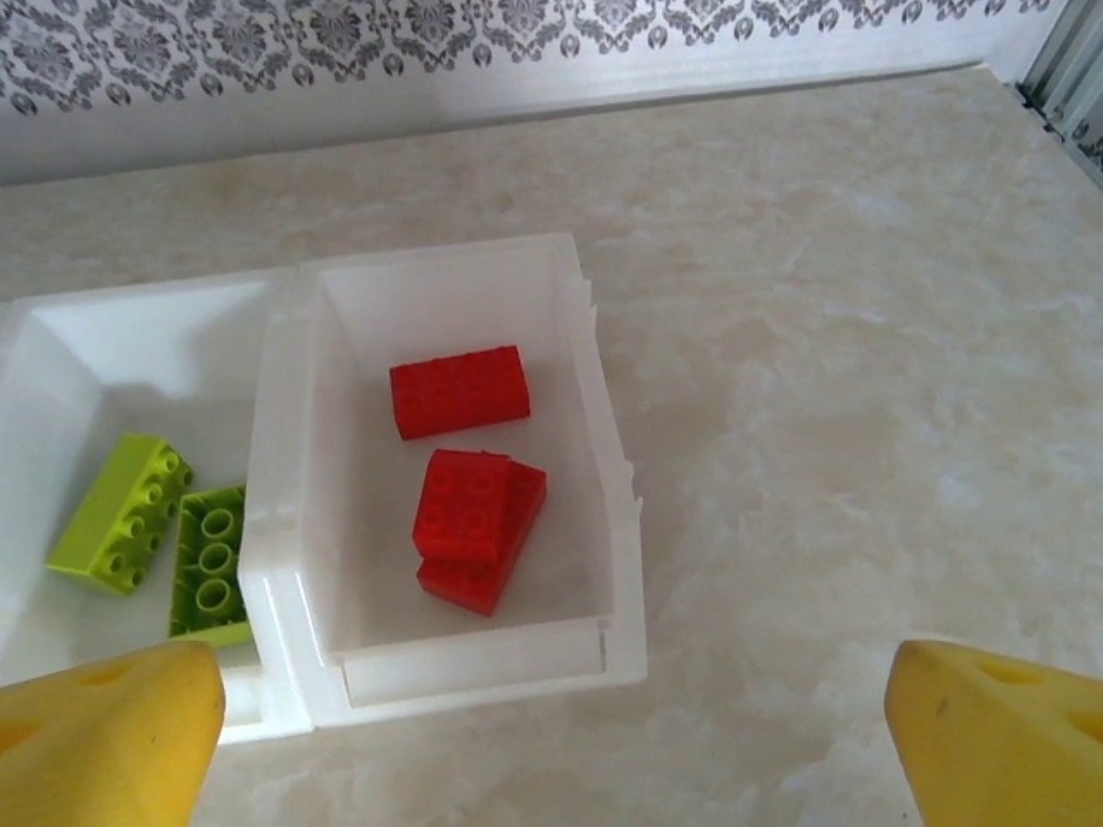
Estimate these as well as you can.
If the photo were flipped upside down, which of the lime green lego at 116,529 or the red lego at 473,388 would end up nearer the bottom edge?
The red lego.
Placing a thin print of this photo face down on a lightbox and looking down through the paper, which side would the lime green lego at 116,529 appear on: right or left?
Right.
Suppose the frame gets spun around a half turn. Would the lime green lego at 116,529 then be to the left or right of the red lego at 473,388?
Right.
